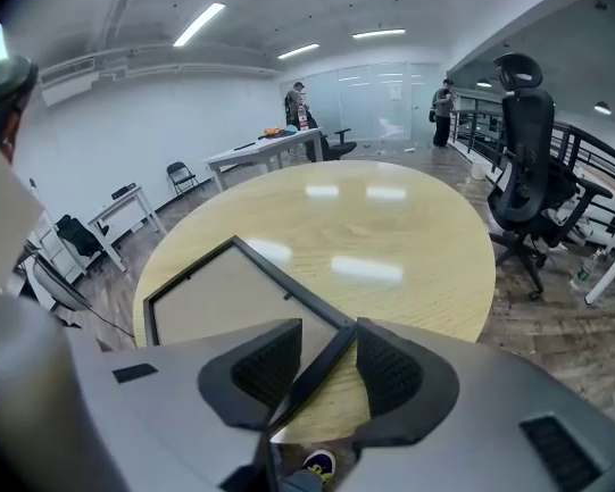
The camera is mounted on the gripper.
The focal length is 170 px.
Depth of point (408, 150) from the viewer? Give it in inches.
~123.7 inches
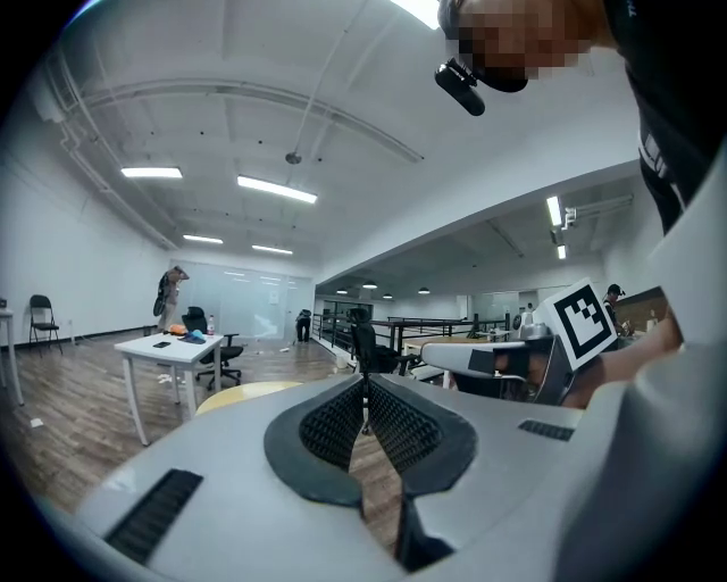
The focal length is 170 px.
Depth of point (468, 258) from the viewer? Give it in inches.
~230.6 inches
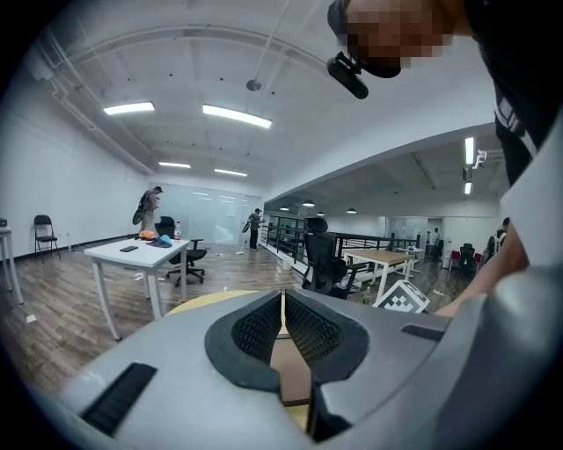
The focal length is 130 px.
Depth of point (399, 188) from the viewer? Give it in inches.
~185.0 inches
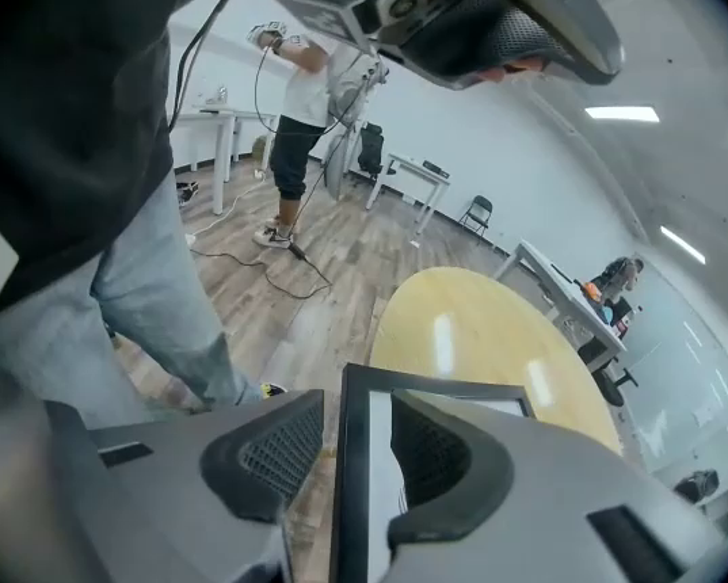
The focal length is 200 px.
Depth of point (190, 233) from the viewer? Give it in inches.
~43.5 inches
